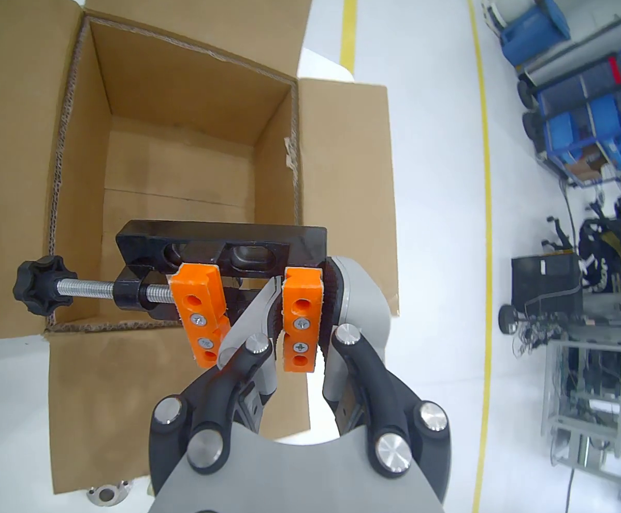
Q: Quick one: how much further out is the spot at pixel <331, 37> than the box at <181, 93>?
A: Roughly 3.5 ft.
Q: The spot at pixel <499, 303> is less than 3 ft from camera, true?
A: no
Q: How far is the box at <181, 93> away from the spot at pixel <331, 37>?
A: approx 4.9 ft
Q: camera to the spot at pixel <530, 154> distance pls
A: It's roughly 8.4 ft from the lens.
Q: Please report the distance between the lens and the spot at pixel <500, 256>.
A: 6.8 ft, roughly.
Q: distance camera the spot at pixel <413, 256>
A: Estimated at 5.2 ft.
